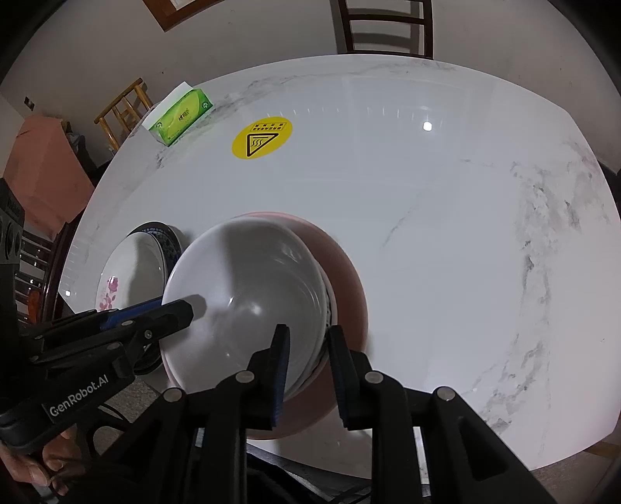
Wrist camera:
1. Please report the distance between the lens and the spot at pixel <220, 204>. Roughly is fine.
~29 cm.
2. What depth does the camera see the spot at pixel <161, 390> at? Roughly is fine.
~23 cm.
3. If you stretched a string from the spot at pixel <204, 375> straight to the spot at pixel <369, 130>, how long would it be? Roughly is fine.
~32 cm.
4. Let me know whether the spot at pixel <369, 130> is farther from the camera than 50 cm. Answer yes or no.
No.
